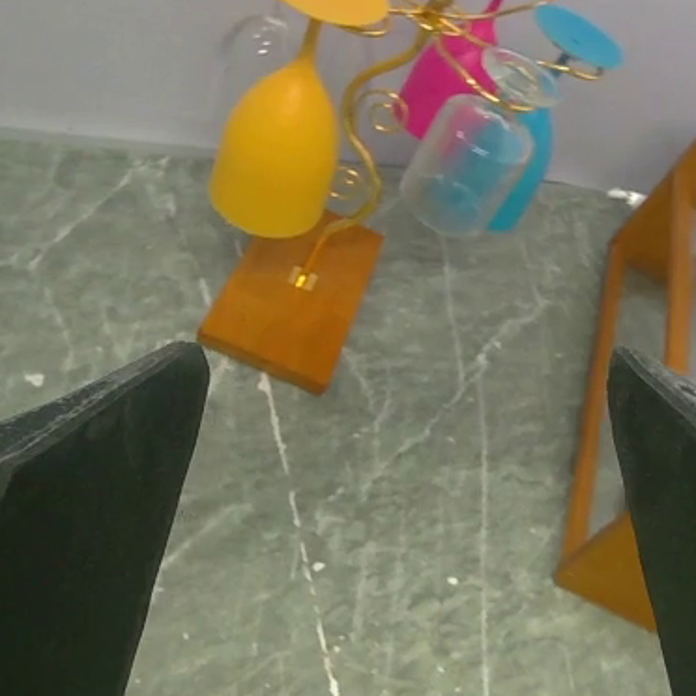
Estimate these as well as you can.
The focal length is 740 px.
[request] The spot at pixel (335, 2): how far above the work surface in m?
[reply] 0.346
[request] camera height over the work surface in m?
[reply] 0.543
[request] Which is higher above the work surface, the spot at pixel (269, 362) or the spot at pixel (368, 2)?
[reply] spot at pixel (368, 2)
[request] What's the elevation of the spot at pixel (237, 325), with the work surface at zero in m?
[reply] 0.019
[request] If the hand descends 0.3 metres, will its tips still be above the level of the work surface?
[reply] yes
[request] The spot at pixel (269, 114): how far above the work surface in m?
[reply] 0.262
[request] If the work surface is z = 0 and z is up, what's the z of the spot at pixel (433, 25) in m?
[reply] 0.312
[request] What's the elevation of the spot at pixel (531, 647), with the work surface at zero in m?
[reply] 0.000
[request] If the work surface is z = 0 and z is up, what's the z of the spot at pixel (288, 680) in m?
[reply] 0.000
